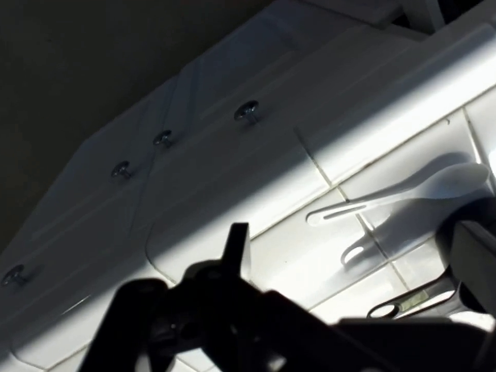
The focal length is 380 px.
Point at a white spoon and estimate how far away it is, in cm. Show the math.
Pixel: (459, 179)
Edges: (308, 223), (489, 171)
Apparent span = √((489 - 308)² + (223 - 171)²) = 188 px
Actual span ≈ 15.7 cm
Distance = focal length · actual span / apparent span = 380 · 15.7 / 188 = 31.7 cm
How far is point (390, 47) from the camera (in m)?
0.35
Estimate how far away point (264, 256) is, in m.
0.33
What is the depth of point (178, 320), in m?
0.11
